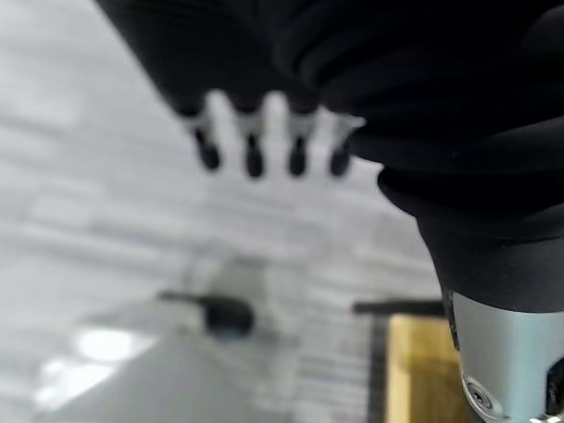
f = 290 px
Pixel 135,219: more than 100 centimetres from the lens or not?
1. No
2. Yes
1. No

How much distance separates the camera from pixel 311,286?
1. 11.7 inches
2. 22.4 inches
2. 22.4 inches

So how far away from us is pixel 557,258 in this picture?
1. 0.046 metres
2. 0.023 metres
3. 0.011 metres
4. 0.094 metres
4. 0.094 metres

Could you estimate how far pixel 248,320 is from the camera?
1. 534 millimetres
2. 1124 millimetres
1. 534 millimetres

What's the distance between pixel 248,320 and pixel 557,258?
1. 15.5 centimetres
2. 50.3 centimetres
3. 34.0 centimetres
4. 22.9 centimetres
2. 50.3 centimetres

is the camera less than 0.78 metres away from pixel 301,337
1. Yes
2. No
1. Yes

